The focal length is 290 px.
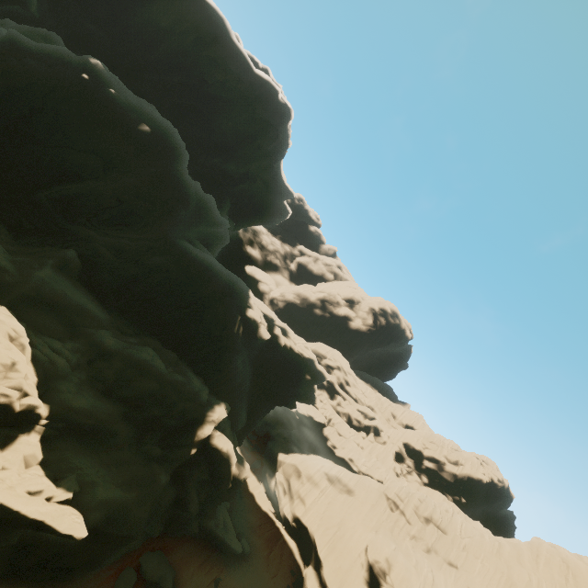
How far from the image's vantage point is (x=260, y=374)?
35.8m

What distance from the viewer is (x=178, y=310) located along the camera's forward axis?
27297mm

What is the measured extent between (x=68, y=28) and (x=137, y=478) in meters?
43.5

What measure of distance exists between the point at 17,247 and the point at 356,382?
61.8 metres

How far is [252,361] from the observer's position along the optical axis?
3516 centimetres

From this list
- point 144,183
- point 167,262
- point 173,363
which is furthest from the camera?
point 167,262

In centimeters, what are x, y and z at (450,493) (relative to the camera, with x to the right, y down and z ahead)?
(2562, 3269, 4809)

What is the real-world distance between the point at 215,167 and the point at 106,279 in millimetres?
28874

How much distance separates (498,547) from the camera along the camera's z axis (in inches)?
1254

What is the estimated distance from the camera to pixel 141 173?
79.9 feet

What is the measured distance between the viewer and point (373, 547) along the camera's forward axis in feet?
97.7

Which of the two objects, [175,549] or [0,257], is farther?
[175,549]

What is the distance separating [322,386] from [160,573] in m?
43.1

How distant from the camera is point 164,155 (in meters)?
24.4

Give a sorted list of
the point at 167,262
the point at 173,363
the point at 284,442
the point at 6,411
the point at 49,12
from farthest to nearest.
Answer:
the point at 284,442
the point at 49,12
the point at 167,262
the point at 173,363
the point at 6,411

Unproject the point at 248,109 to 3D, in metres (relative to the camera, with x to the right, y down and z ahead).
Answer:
(-6.33, -25.63, 40.91)

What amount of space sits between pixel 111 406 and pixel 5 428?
5.79 meters

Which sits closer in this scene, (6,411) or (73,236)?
(6,411)

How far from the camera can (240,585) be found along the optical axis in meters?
26.4

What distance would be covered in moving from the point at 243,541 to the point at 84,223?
33.1 metres

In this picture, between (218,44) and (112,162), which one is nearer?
(112,162)

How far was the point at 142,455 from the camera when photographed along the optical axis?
17.9 metres

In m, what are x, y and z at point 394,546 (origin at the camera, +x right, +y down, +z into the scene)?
(10.37, 25.99, 30.30)
